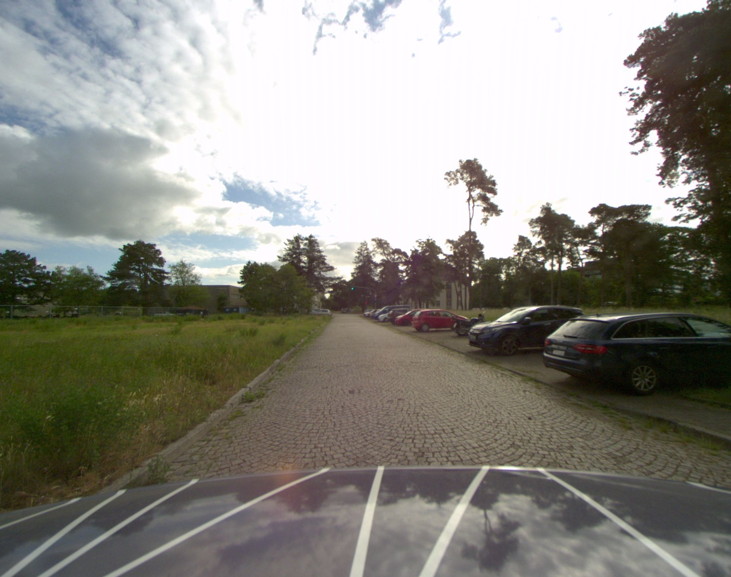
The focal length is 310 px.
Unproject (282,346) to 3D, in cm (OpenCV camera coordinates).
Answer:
(-318, 228, 1213)

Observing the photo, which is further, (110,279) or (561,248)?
(110,279)

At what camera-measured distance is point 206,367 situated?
6969 millimetres

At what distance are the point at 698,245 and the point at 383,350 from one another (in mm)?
22136

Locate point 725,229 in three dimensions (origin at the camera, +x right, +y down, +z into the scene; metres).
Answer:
(23.06, -3.78, 18.94)

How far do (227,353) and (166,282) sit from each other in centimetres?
8768

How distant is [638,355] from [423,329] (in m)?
14.9

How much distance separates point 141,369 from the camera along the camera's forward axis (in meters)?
6.63

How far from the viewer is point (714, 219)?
18163mm

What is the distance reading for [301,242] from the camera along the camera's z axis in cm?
8191

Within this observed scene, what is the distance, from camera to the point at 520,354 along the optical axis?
34.6 ft

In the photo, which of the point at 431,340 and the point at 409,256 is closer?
the point at 431,340

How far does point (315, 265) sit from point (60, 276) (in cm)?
6371

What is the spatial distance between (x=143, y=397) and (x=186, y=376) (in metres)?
1.71

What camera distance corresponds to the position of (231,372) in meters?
7.20

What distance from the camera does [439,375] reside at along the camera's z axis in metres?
7.49

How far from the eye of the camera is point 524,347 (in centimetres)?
970

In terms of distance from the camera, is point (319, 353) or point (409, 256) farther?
point (409, 256)

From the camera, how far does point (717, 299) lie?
741 inches

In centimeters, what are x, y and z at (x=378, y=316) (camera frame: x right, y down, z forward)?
(179, 360, 3894)

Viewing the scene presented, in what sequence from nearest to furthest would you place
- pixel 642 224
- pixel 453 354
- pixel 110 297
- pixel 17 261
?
1. pixel 453 354
2. pixel 642 224
3. pixel 110 297
4. pixel 17 261

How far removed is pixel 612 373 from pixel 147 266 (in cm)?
9173

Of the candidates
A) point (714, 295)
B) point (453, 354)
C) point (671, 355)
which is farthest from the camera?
point (714, 295)
